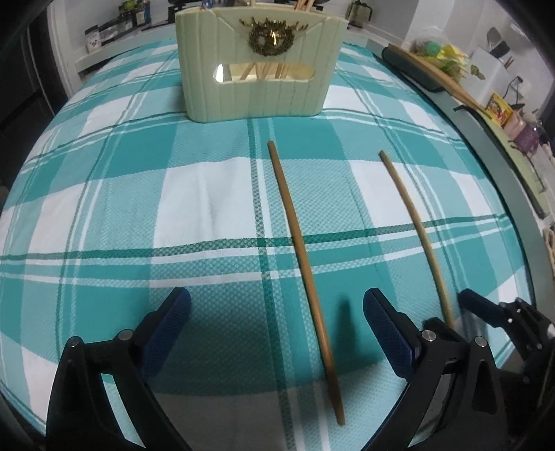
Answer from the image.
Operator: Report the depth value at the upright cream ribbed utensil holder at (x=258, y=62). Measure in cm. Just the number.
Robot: 14.9
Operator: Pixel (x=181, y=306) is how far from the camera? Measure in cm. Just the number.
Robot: 10.0
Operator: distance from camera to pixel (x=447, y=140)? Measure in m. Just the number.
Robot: 0.269
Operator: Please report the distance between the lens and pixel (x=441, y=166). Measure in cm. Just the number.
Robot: 22.3
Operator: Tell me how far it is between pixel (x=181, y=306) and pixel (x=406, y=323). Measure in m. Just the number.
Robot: 0.110
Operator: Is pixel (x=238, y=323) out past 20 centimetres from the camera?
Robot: no
